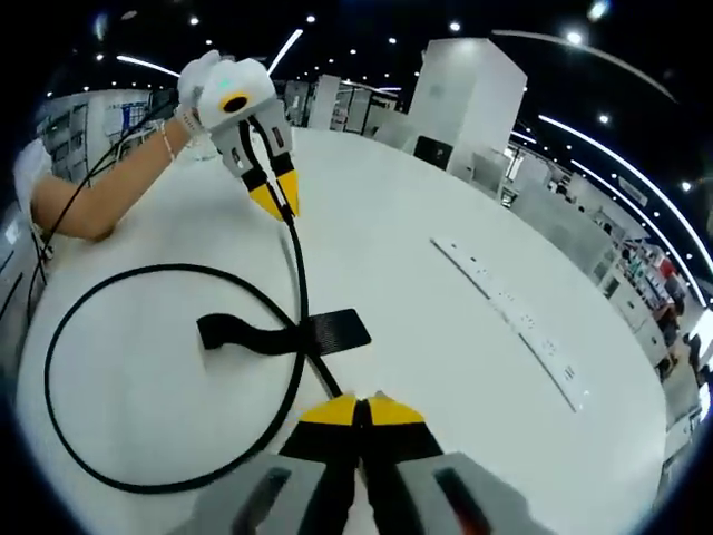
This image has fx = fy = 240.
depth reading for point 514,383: 6.3 inches
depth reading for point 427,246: 12.0 inches
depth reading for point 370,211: 13.9 inches
